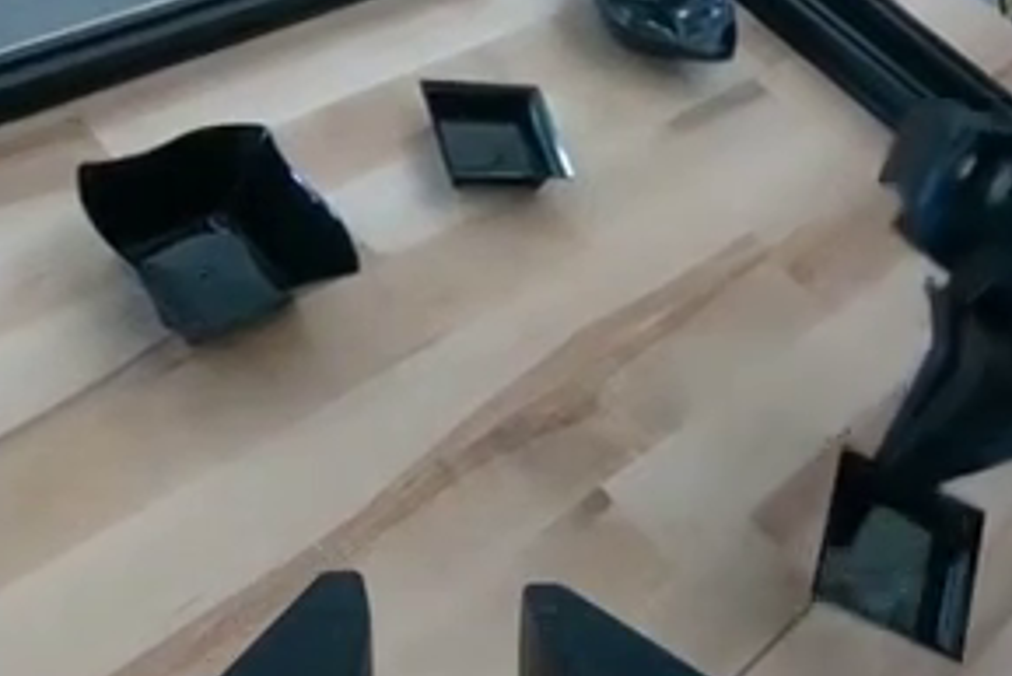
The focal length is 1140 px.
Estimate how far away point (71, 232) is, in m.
0.456
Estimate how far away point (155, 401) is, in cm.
42.3
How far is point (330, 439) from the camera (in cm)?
43.1
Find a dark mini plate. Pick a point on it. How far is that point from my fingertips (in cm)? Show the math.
Where the fingertips would meet: at (461, 629), depth ≈ 11.0 cm
Dark mini plate: at (491, 117), depth ≈ 54.2 cm
Forward = object depth - fingertip depth = 54.2 - 11.0 = 43.2 cm
Right of the fingertips ≈ 5.5 cm
Down from the fingertips ≈ -16.9 cm
Total distance = sqrt(forward^2 + right^2 + down^2) = sqrt(43.2^2 + 5.5^2 + (-16.9)^2) = 46.7 cm
